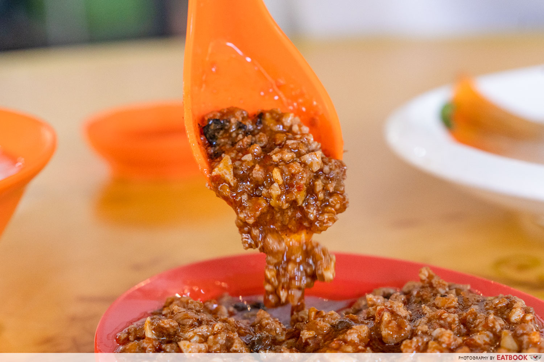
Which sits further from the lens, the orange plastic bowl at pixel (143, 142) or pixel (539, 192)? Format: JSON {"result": "orange plastic bowl at pixel (143, 142)"}
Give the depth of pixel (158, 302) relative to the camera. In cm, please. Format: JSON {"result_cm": 37.9}
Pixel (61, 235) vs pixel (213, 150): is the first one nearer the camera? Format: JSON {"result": false}
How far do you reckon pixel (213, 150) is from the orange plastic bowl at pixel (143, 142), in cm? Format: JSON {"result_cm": 17.1}
